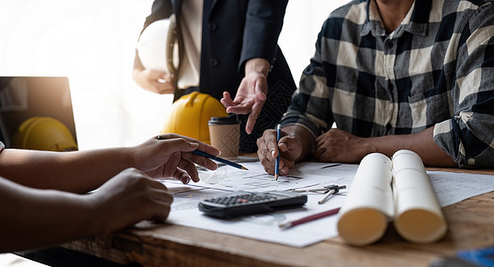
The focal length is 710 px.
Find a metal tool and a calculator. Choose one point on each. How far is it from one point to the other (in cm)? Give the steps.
Metal tool: pixel (324, 190), depth ≈ 127.4 cm
Calculator: pixel (251, 203), depth ≈ 111.2 cm
Offset in the image plane ≈ 13.3 cm
Depth offset = 127.4 - 111.2 = 16.2 cm
Straight-line distance = sqrt(offset in the image plane^2 + depth offset^2) = sqrt(13.3^2 + 16.2^2) = 21.0 cm
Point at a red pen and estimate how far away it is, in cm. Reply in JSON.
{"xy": [309, 218], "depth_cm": 108.2}
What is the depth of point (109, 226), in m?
1.041
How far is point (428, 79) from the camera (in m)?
1.779
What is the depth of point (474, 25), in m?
1.656
